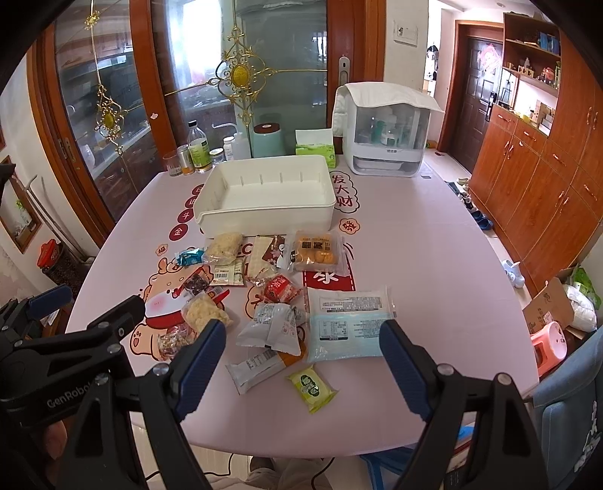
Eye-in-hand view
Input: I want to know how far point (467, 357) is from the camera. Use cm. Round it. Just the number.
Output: 31
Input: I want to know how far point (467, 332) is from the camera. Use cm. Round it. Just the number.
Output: 34
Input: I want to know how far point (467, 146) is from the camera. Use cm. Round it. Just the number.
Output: 215
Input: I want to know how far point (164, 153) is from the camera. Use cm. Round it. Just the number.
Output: 74
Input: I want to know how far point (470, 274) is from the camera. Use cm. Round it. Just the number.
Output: 43
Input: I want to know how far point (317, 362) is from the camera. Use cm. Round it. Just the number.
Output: 33
